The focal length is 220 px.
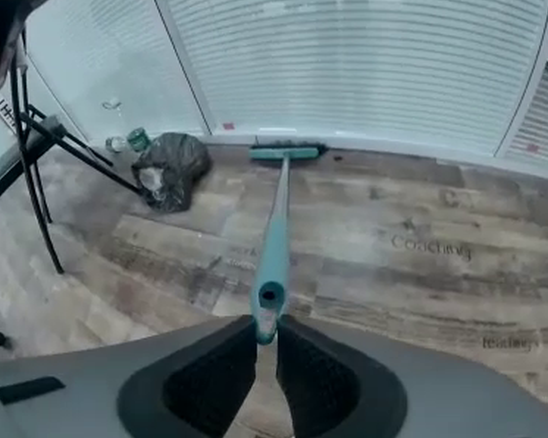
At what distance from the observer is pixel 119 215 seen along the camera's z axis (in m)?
0.82

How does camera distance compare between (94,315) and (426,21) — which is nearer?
(426,21)

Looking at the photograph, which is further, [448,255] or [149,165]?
[149,165]

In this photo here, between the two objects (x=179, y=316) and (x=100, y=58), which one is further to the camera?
(x=100, y=58)

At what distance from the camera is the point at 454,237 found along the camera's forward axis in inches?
21.01

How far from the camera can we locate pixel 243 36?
22.35 inches

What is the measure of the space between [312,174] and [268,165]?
169 millimetres

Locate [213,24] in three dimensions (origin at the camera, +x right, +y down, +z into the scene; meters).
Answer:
(-0.194, -0.625, 0.553)

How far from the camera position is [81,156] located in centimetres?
62.8

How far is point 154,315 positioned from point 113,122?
1.18m

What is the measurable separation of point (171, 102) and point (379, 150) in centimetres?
89.9

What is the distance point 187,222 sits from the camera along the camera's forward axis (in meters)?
0.72

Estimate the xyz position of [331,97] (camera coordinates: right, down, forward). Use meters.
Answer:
(0.192, -0.402, 0.666)

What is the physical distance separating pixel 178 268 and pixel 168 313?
13.5 cm

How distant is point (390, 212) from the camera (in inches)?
24.32

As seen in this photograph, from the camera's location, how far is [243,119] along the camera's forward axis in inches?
33.49

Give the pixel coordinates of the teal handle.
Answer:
(269,274)

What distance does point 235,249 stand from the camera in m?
0.62
